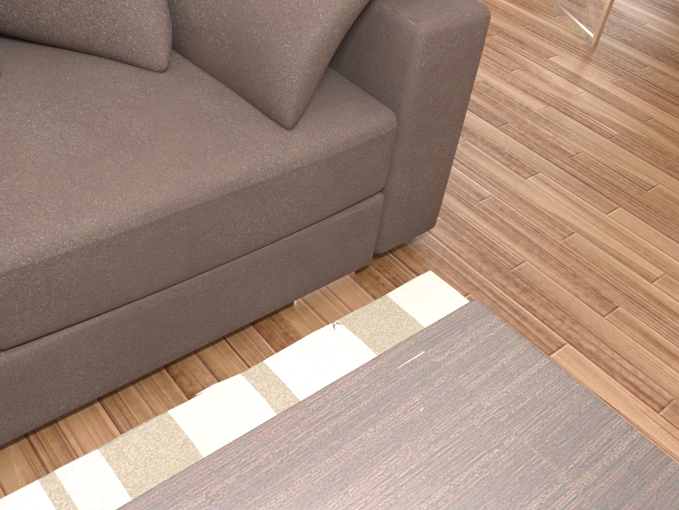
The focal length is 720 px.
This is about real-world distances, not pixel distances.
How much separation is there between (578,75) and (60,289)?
2625mm

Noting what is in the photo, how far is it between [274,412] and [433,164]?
78cm

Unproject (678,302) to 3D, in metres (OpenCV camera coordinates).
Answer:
(1.02, 0.14, 2.17)

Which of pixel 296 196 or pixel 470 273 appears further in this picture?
pixel 470 273

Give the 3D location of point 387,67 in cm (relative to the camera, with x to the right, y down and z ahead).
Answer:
(12, -45, 173)

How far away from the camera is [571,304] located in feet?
6.91

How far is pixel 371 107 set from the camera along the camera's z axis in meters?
1.73

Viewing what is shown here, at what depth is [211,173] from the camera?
1.46m

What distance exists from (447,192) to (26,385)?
1.49 metres

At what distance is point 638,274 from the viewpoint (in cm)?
224

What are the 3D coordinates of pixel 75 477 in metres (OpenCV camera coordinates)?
(-0.56, 0.47, 1.52)

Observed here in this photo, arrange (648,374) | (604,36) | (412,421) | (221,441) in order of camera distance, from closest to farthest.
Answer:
(412,421) → (221,441) → (648,374) → (604,36)

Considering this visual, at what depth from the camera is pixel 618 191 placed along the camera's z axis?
2576mm

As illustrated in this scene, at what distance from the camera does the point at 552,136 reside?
2804 millimetres

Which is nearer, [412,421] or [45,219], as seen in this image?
[412,421]

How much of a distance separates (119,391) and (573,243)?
4.80ft

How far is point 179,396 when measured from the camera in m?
1.70

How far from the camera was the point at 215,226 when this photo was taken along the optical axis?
1.51 meters

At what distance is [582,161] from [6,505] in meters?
2.19

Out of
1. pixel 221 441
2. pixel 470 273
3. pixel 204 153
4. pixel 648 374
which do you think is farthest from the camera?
pixel 470 273

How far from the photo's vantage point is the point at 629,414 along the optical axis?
182cm

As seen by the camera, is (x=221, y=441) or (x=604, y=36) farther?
(x=604, y=36)

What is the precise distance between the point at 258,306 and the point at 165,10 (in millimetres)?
731
